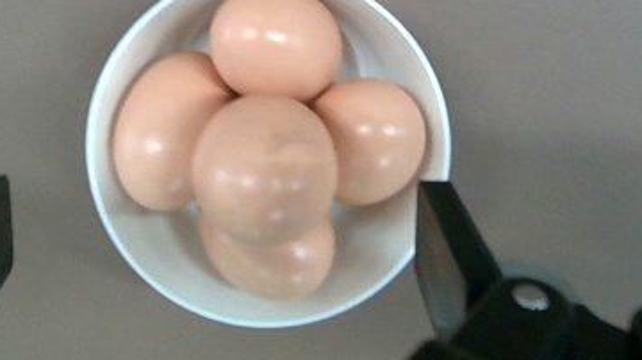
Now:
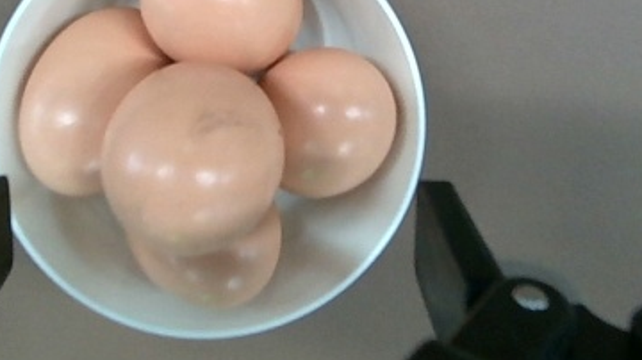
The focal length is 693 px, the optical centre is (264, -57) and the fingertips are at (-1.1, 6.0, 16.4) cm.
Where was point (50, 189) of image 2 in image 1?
[142, 206]
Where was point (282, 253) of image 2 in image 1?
[335, 253]
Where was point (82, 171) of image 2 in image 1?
[168, 190]
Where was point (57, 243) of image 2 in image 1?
[148, 252]
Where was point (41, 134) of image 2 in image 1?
[134, 160]
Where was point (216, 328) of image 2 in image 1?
[284, 318]
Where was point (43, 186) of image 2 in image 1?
[136, 203]
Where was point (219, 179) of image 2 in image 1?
[291, 187]
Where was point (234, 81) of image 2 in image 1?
[294, 108]
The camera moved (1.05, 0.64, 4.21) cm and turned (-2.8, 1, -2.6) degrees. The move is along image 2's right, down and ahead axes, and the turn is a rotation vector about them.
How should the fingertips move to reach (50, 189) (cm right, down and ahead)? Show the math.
Match in image 1: (142, 206)
Lens distortion: small
Without the rotation = (142, 206) rotated by (2.8, -1, 2.6) degrees = (121, 163)
Shift in x = 121 - 50 = 71 px
Pixels from centre = 121 - 264 = -143 px
Depth = (focal length · move right - pixels from centre · move ahead) / shift = (693 · 1.05 - (-143) · 4.21) / 71 = (727.65 - (-602.03)) / 71 = 1329.68 / 71 = 18.7 cm
Right of the camera = (x - centre x) · depth / focal length = (50 - 264) · 18.7 / 693 = -5.8 cm
Down from the camera = (y - centre y) · depth / focal length = (189 - (-57)) · 18.7 / 693 = 6.6 cm
Offset = (right, down, depth) - fingertips = (-5.8, 6.6, 18.7) - (-1.1, 6.0, 16.4) = (-4.7, 0.6, 2.3) cm
Between the fingers? no
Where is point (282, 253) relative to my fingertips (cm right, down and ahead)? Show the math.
Match in image 1: (335, 253)
Lens distortion: small
Without the rotation = (335, 253) rotated by (2.8, -1, 2.6) degrees = (308, 215)
Shift in y = 215 - 253 = -38 px
Pixels from centre = 215 - (-57) = 272 px
Depth = (focal length · move down - pixels from centre · move ahead) / shift = (693 · 0.64 - 272 · 4.21) / (-38) = (443.52 - 1145.12) / (-38) = -701.6 / (-38) = 18.5 cm
Right of the camera = (x - centre x) · depth / focal length = (282 - 264) · 18.5 / 693 = 0.5 cm
Down from the camera = (y - centre y) · depth / focal length = (253 - (-57)) · 18.5 / 693 = 8.3 cm
Offset = (right, down, depth) - fingertips = (0.5, 8.3, 18.5) - (-1.1, 6.0, 16.4) = (1.6, 2.3, 2.1) cm
Between the fingers? no
